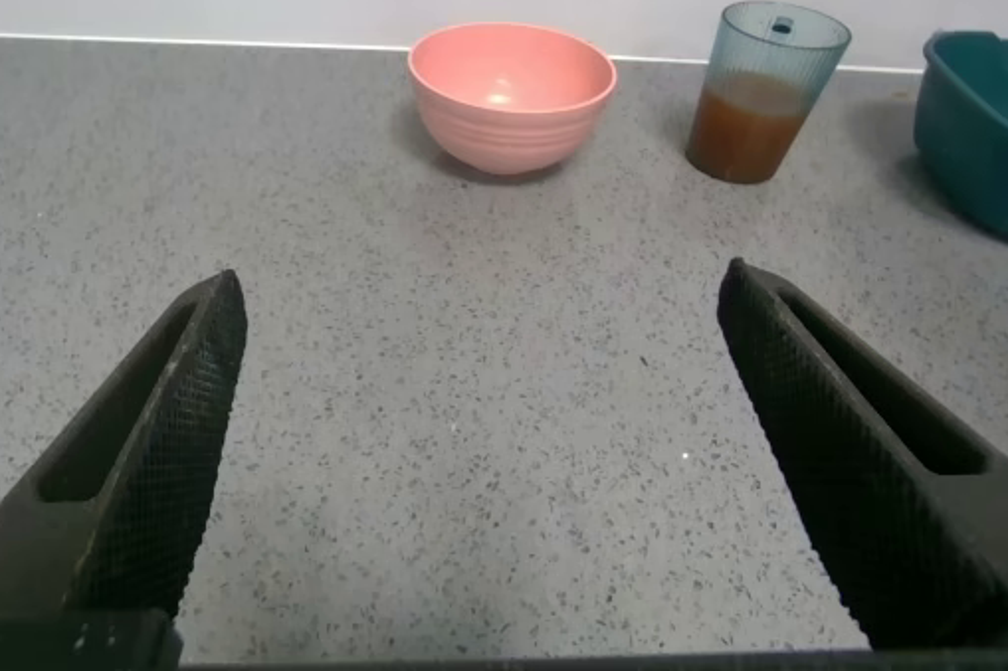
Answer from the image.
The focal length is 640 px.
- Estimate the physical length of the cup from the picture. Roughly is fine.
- around 130 mm
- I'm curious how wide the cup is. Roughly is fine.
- around 74 mm
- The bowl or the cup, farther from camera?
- the bowl
